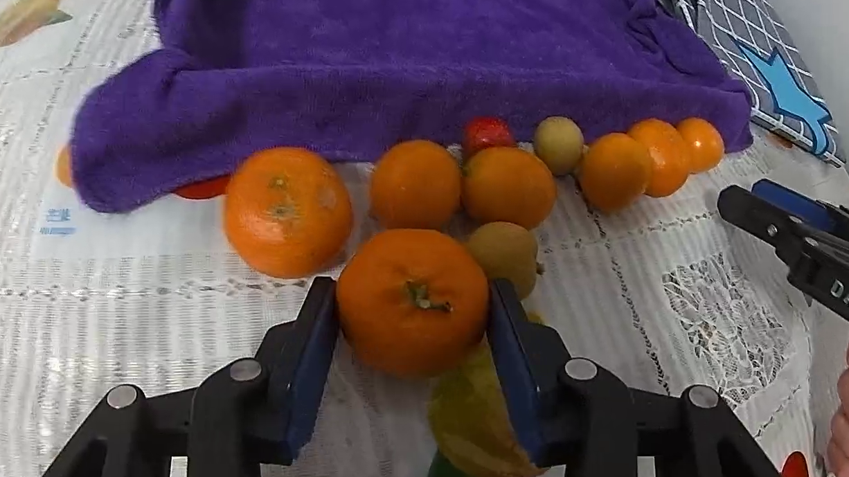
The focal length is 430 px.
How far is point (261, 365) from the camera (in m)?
0.076
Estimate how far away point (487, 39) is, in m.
0.229
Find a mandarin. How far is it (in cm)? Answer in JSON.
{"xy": [413, 308], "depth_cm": 9.8}
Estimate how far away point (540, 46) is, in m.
0.239
